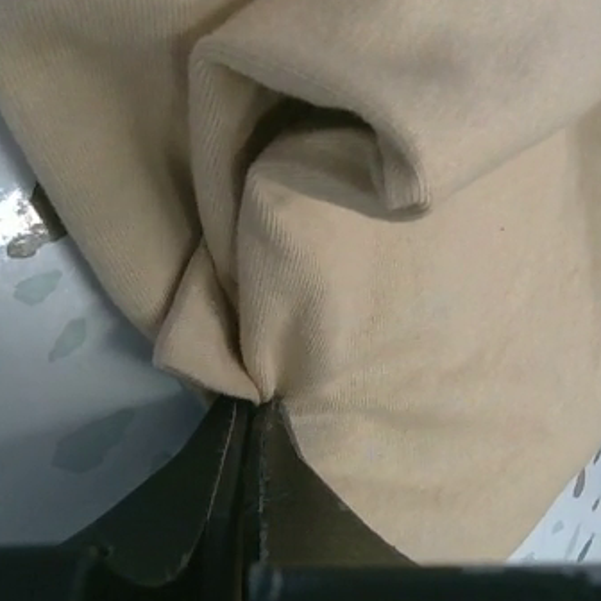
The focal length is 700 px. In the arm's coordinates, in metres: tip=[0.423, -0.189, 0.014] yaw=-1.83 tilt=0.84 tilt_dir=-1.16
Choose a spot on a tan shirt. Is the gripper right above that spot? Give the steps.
Tan shirt: pixel (510, 74)
Spot straight below the gripper: (232, 398)
Gap right in the picture ≈ 0.028 m
Gap up in the picture ≈ 0.069 m
Picture right, in the arm's axes = (cos(yaw), sin(yaw)) = (cos(-1.83), sin(-1.83)) = (-0.256, -0.967)
Picture up, in the arm's axes = (-sin(yaw), cos(yaw)) = (0.967, -0.256)
Move = gap right × picture right + gap up × picture up = 0.028 × (-0.256, -0.967) + 0.069 × (0.967, -0.256) = (0.060, -0.045) m
Target = tip + move = (0.423, -0.189) + (0.060, -0.045) = (0.483, -0.234) m
Distance to move = √(0.060² + (-0.045)²) = 0.075 m
Lined up (within 0.02 m)? 0.075 ≥ 0.02, so no
